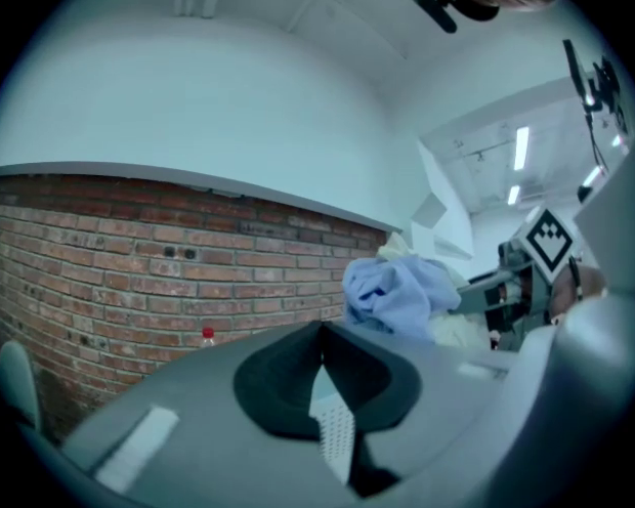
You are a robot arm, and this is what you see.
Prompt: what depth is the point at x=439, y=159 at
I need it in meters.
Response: approximately 1.978 meters

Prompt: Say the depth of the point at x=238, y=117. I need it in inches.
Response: approximately 15.9 inches

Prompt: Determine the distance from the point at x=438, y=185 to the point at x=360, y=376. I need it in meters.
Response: approximately 1.307 meters

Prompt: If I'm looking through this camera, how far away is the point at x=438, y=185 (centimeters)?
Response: approximately 88.8 centimeters

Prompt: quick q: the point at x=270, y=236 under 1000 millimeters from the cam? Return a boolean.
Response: true

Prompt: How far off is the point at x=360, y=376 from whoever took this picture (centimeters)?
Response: approximately 6.8 centimeters

